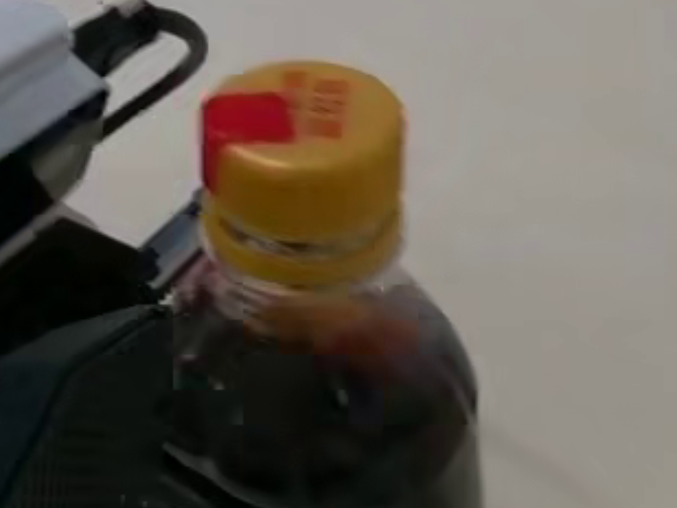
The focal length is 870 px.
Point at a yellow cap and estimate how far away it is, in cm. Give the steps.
Pixel: (303, 134)
Edge pixels: (303, 62), (303, 285)
Span in pixels = 285 - 62 = 223 px
Physical span ≈ 3.4 cm
Distance = focal length * physical span / span in pixels = 870 * 3.4 / 223 = 13.3 cm
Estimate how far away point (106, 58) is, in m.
0.193
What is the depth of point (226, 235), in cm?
13.0
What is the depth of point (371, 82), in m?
0.131
